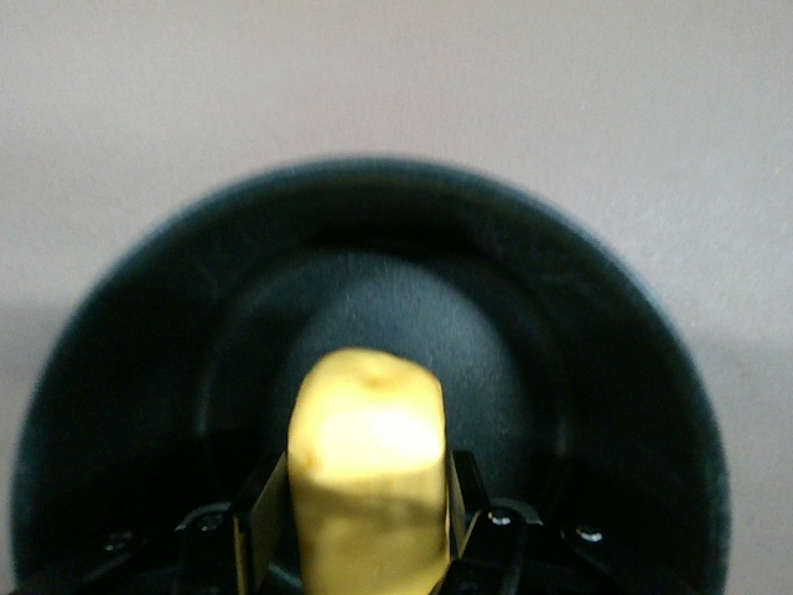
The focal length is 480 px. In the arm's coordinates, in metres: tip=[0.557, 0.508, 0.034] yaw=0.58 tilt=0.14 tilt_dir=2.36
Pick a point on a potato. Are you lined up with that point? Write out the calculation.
Potato: at (369, 476)
Where the gripper would land: (368, 474)
Gap right in the picture ≈ 0.002 m
Gap up in the picture ≈ 0.007 m
Picture right, in the arm's axes = (cos(yaw), sin(yaw)) = (cos(0.58), sin(0.58)) = (0.836, 0.548)
Picture up, in the arm's axes = (-sin(yaw), cos(yaw)) = (-0.548, 0.836)
Move = gap right * picture right + gap up * picture up = 0.002 * (0.836, 0.548) + 0.007 * (-0.548, 0.836) = (-0.002, 0.007) m
Goal = tip + move = (0.557, 0.508) + (-0.002, 0.007) = (0.555, 0.515) m
Length of the move = sqrt((-0.002)^2 + 0.007^2) = 0.007 m
Lined up (within 0.02 m)? 0.007 < 0.02, so yes
